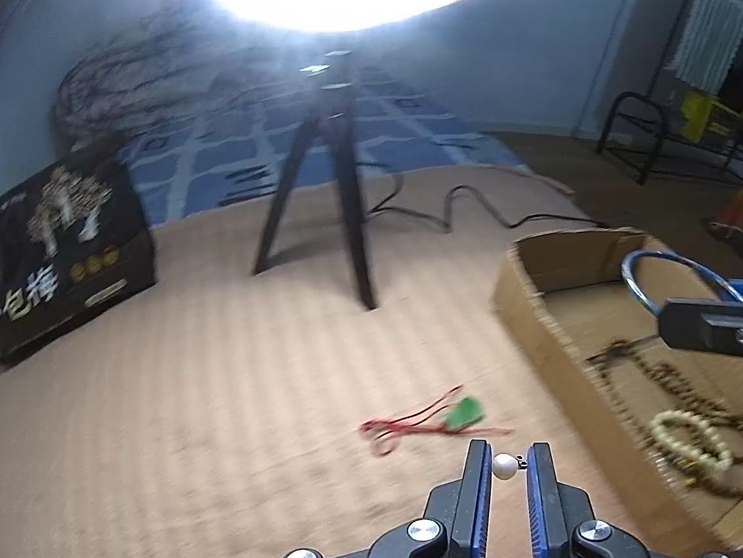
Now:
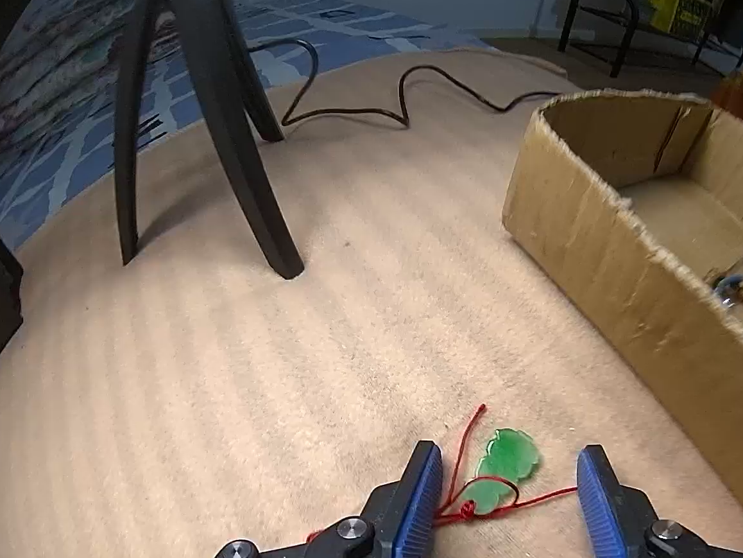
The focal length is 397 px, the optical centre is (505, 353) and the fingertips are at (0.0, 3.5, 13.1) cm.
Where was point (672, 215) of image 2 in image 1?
[601, 309]
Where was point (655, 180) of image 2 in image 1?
[599, 284]
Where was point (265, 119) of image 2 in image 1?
[359, 207]
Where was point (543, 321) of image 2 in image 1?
[503, 354]
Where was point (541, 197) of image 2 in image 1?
[507, 291]
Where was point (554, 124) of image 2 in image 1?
[522, 251]
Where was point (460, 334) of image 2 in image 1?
[458, 353]
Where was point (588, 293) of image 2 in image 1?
[528, 345]
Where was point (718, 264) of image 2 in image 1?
[627, 338]
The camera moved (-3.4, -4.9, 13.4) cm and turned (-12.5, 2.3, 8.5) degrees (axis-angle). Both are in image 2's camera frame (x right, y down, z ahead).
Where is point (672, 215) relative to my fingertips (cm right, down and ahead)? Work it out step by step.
Match in image 1: (601, 309)
Lens distortion: too large to triangulate
Estimated depth ≈ 20.4 cm
Right of the camera ≈ 9.6 cm
Down from the camera ≈ -7.9 cm
Offset = (right, down, depth) − fingertips = (9.6, -7.9, 20.4) − (0.0, 3.5, 13.1) = (9.6, -11.4, 7.3) cm
Would closing now pinch that exact spot? no
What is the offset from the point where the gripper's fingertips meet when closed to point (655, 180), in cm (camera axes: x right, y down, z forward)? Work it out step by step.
Match in image 1: (599, 284)
Lens distortion: too large to triangulate
Estimated depth ≈ 22.3 cm
Right of the camera ≈ 9.6 cm
Down from the camera ≈ -11.0 cm
Offset = (right, down, depth) − fingertips = (9.6, -11.0, 22.3) − (0.0, 3.5, 13.1) = (9.6, -14.5, 9.2) cm
Would closing now pinch that exact spot? no
